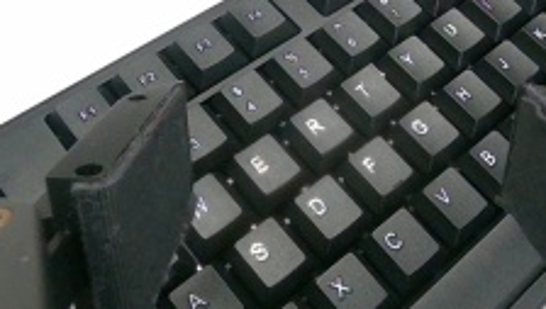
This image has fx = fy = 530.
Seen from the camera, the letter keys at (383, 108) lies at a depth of 147 mm.
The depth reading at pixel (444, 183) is 138 mm.
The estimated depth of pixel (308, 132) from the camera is 143 mm.
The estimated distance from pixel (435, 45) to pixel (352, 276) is 80 mm.
